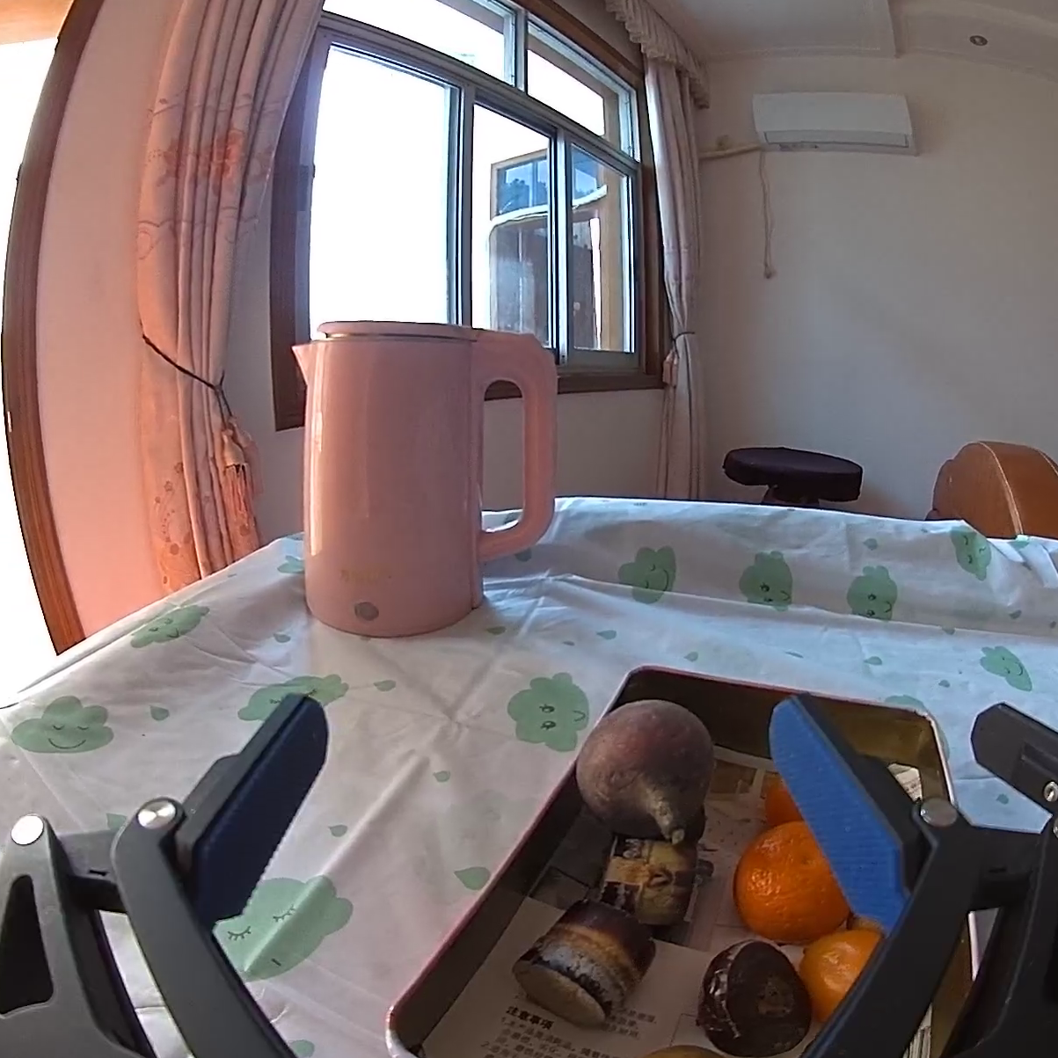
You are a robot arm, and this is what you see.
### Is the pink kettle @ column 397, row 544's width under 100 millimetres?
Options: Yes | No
No

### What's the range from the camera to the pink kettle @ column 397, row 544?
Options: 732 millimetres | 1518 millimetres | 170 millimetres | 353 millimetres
353 millimetres

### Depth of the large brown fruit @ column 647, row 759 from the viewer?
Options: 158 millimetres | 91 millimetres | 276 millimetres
158 millimetres

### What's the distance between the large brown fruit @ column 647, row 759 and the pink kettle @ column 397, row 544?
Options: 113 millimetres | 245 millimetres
245 millimetres

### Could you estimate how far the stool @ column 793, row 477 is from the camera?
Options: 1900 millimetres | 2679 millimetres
1900 millimetres

